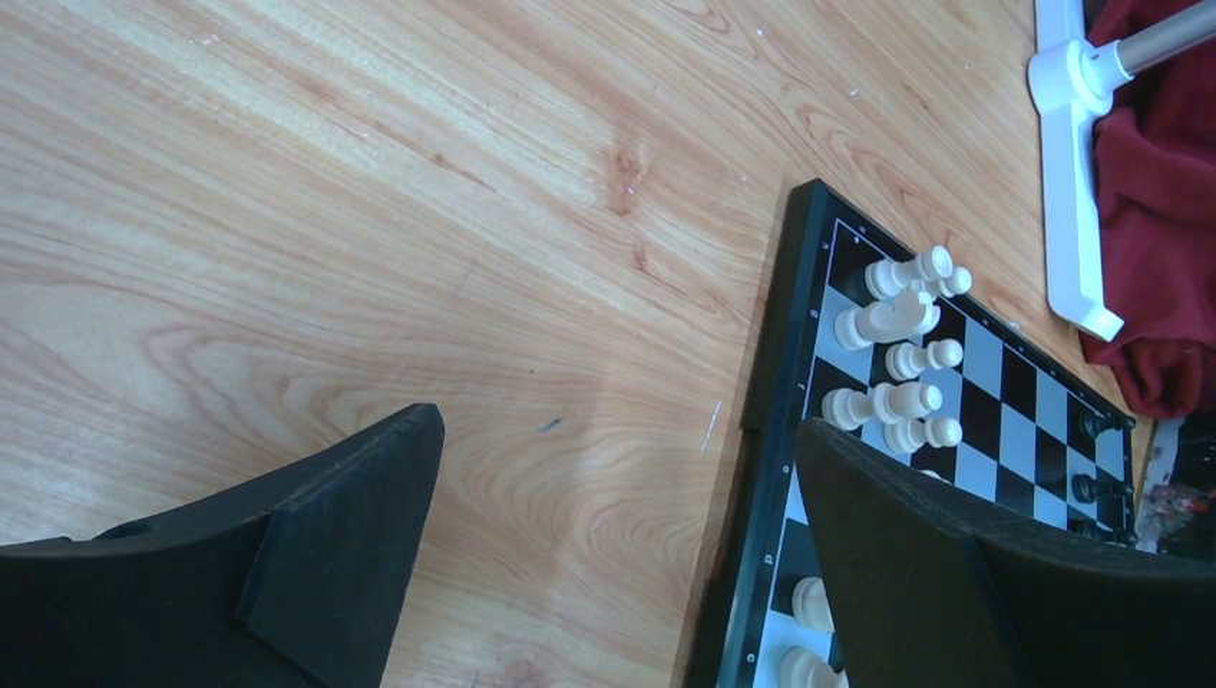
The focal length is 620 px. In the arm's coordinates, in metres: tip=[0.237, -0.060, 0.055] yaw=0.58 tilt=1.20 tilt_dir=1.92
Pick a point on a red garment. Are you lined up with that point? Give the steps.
Red garment: pixel (1155, 146)
Going straight down, the gripper lands at: (534, 445)
Error right in the image ~ 0.376 m
Error up in the image ~ 0.207 m
Image right, in the arm's axes = (cos(yaw), sin(yaw)) = (cos(0.58), sin(0.58)) = (0.836, 0.548)
Image up, in the arm's axes = (-sin(yaw), cos(yaw)) = (-0.548, 0.836)
Move = error right * image right + error up * image up = 0.376 * (0.836, 0.548) + 0.207 * (-0.548, 0.836) = (0.201, 0.379) m
New position = tip + move = (0.237, -0.060) + (0.201, 0.379) = (0.438, 0.319) m
Length of the move = sqrt(0.201**2 + 0.379**2) = 0.429 m
Lined up (within 0.02 m)? 0.429 >= 0.02, so no
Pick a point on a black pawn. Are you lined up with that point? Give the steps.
Black pawn: pixel (1091, 488)
Going straight down, the gripper lands at: (534, 445)
Error right in the image ~ 0.305 m
Error up in the image ~ -0.001 m
Image right, in the arm's axes = (cos(yaw), sin(yaw)) = (cos(0.58), sin(0.58)) = (0.836, 0.548)
Image up, in the arm's axes = (-sin(yaw), cos(yaw)) = (-0.548, 0.836)
Move = error right * image right + error up * image up = 0.305 * (0.836, 0.548) + (-0.001) * (-0.548, 0.836) = (0.256, 0.166) m
New position = tip + move = (0.237, -0.060) + (0.256, 0.166) = (0.493, 0.106) m
Length of the move = sqrt(0.256**2 + 0.166**2) = 0.305 m
Lined up (within 0.02 m)? 0.305 >= 0.02, so no
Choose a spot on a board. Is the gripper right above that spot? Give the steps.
Board: pixel (1027, 409)
Going straight down, the gripper lands at: (534, 445)
Error right in the image ~ 0.262 m
Error up in the image ~ 0.036 m
Image right, in the arm's axes = (cos(yaw), sin(yaw)) = (cos(0.58), sin(0.58)) = (0.836, 0.548)
Image up, in the arm's axes = (-sin(yaw), cos(yaw)) = (-0.548, 0.836)
Move = error right * image right + error up * image up = 0.262 * (0.836, 0.548) + 0.036 * (-0.548, 0.836) = (0.199, 0.174) m
New position = tip + move = (0.237, -0.060) + (0.199, 0.174) = (0.436, 0.114) m
Length of the move = sqrt(0.199**2 + 0.174**2) = 0.264 m
Lined up (within 0.02 m)? 0.264 >= 0.02, so no
